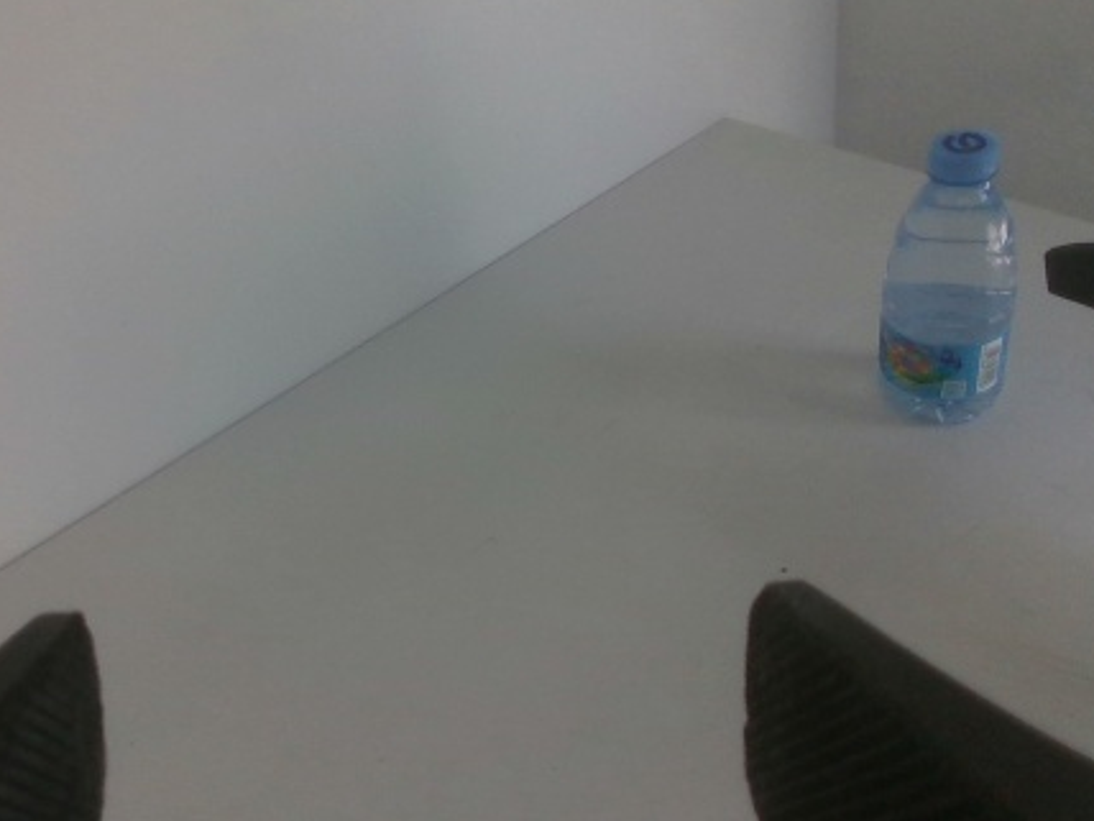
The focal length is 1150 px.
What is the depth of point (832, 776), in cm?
9.9
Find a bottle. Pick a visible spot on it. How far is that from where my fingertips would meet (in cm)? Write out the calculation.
Where the fingertips would meet: pixel (444, 666), depth ≈ 11.9 cm
Bottle: pixel (949, 280), depth ≈ 58.9 cm
Ahead = object depth - fingertip depth = 58.9 - 11.9 = 47.0 cm
Right of the fingertips ≈ 27.0 cm
Down from the fingertips ≈ -8.3 cm
Straight-line distance = √(ahead² + right² + down²) = √(47.0² + 27.0² + (-8.3)²) = 54.8 cm
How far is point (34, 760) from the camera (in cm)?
9.7
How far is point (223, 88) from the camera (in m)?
0.663
